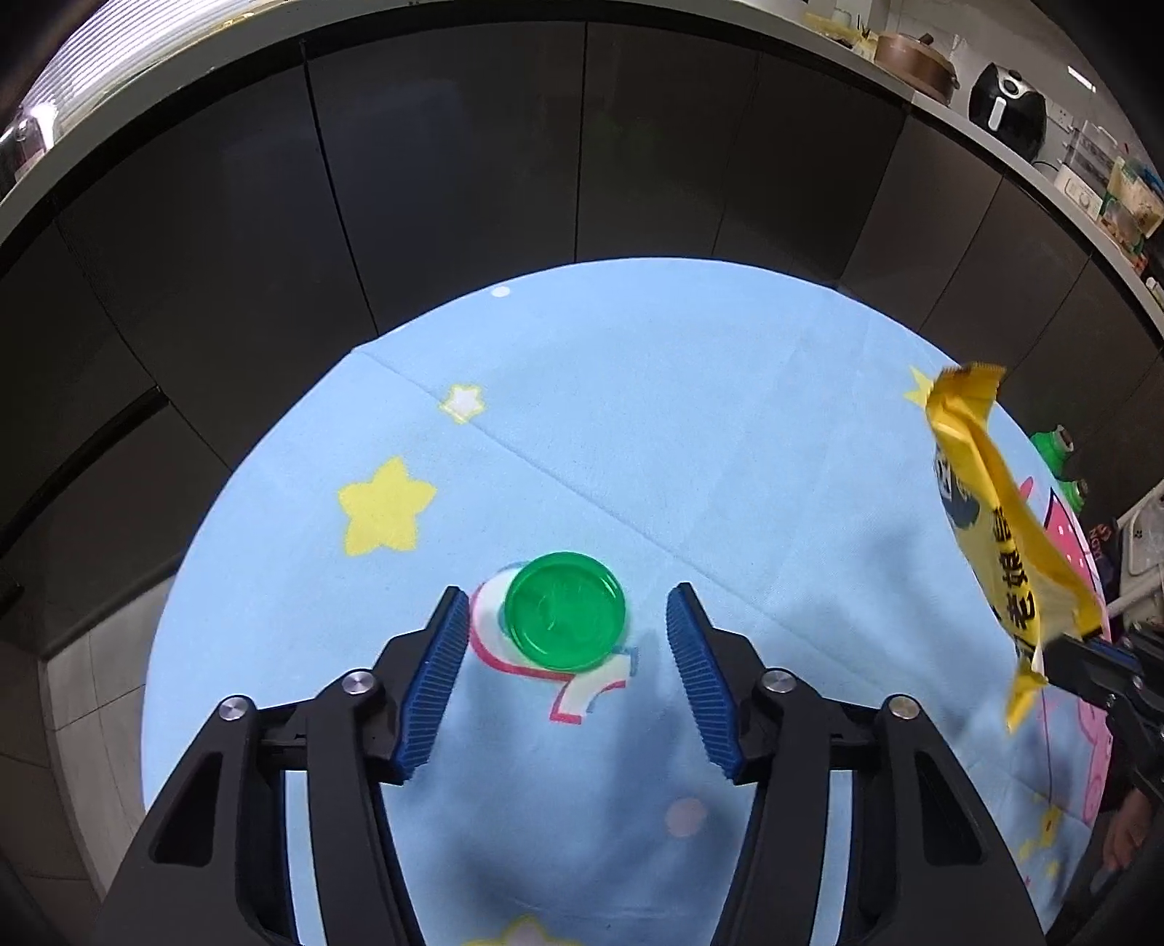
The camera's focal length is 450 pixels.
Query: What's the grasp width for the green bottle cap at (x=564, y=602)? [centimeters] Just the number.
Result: 3.8
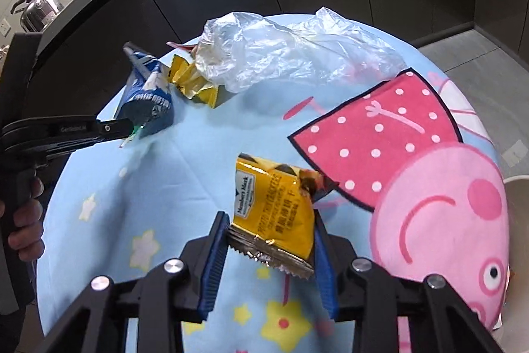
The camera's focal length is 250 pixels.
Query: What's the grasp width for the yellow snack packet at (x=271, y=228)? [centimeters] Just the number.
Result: 3.7
